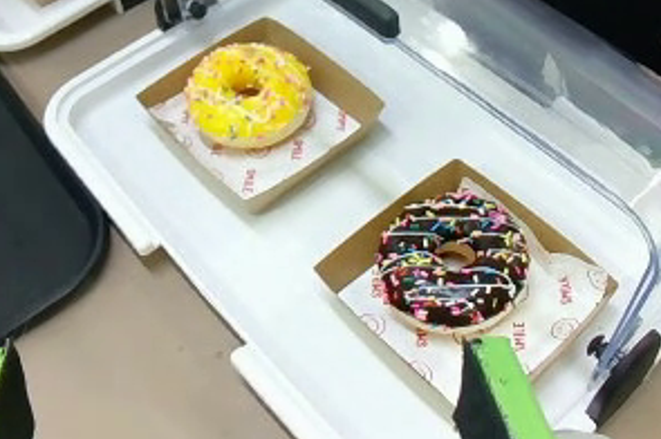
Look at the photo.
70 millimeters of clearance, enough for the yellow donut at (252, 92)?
No.
